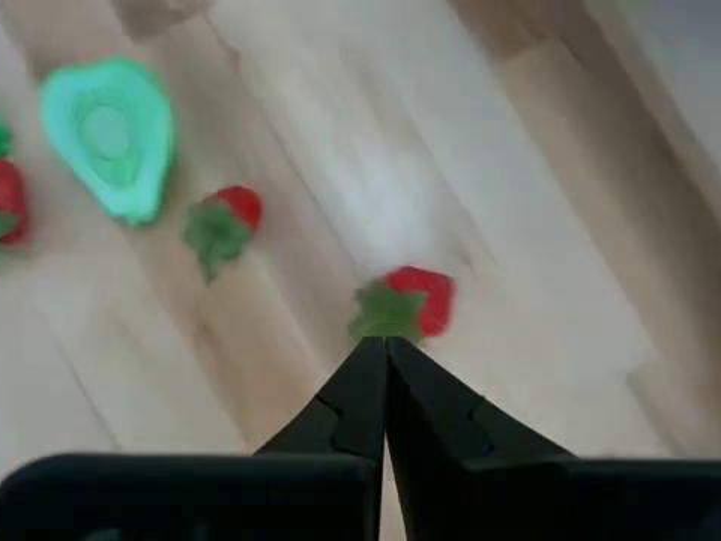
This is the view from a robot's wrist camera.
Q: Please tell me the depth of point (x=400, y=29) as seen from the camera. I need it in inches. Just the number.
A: 8.7
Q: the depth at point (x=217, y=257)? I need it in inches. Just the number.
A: 7.6
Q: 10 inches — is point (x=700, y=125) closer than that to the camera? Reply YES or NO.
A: YES
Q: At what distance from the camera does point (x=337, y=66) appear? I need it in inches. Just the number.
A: 8.5
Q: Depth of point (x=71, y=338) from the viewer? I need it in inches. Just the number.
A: 7.7
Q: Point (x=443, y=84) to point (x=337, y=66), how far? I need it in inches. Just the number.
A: 1.9
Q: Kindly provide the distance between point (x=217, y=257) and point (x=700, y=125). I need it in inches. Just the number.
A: 7.4
